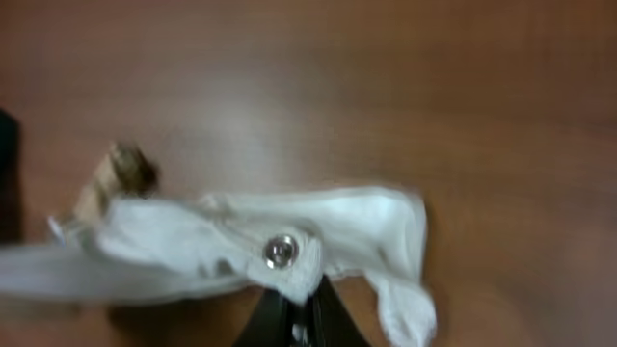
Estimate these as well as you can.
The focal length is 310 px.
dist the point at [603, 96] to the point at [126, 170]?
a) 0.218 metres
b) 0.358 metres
b) 0.358 metres
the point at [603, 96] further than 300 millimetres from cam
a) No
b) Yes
a) No
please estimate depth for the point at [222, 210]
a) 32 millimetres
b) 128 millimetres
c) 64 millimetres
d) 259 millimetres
d) 259 millimetres
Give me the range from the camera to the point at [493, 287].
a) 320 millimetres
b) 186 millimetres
b) 186 millimetres
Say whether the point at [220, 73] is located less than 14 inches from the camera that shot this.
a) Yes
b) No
a) Yes
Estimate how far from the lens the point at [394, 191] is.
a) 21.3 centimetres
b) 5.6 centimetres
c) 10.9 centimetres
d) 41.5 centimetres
a) 21.3 centimetres
